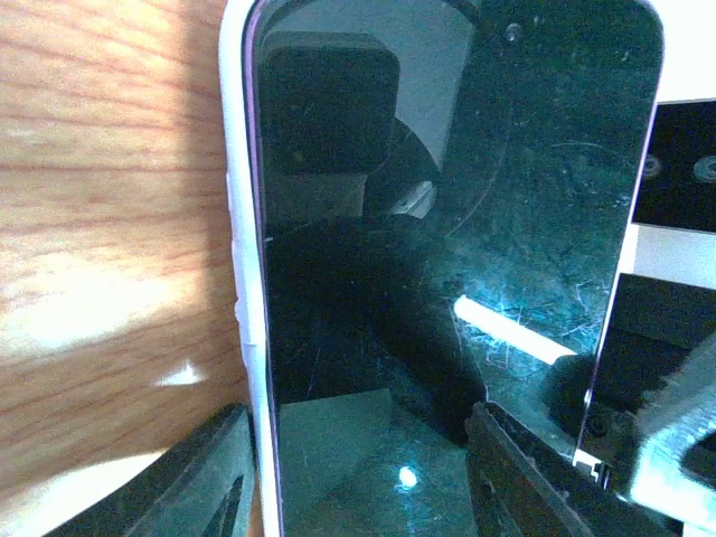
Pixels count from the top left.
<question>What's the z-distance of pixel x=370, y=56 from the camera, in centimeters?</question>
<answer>8.2</answer>
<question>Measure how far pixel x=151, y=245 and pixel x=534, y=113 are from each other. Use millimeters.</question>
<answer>83</answer>
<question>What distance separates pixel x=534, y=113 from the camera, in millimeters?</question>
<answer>96</answer>
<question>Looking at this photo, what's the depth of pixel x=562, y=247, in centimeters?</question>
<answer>10.6</answer>
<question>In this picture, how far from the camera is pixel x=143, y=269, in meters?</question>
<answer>0.071</answer>
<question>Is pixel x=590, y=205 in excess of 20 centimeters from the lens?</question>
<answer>no</answer>
